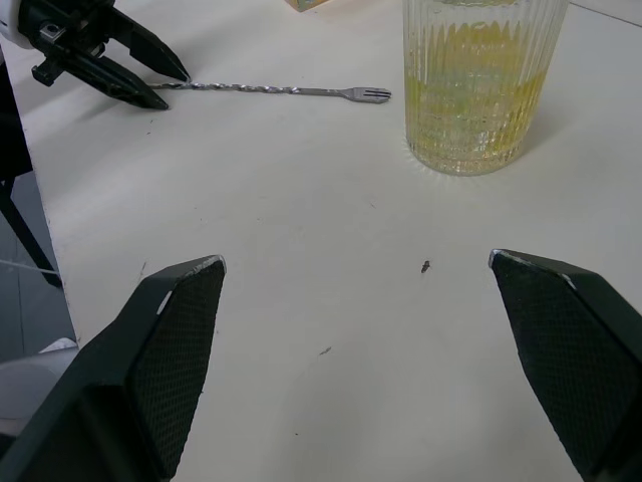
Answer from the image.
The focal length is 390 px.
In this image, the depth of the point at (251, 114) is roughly 0.283 m.
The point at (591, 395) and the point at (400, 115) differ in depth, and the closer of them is the point at (591, 395).
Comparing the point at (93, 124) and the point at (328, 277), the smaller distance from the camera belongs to the point at (328, 277).
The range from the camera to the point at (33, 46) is 0.274 m.
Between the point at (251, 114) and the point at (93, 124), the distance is 0.135 m.
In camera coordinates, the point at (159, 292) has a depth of 0.073 m.
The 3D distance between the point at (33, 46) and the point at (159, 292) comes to 0.303 m.
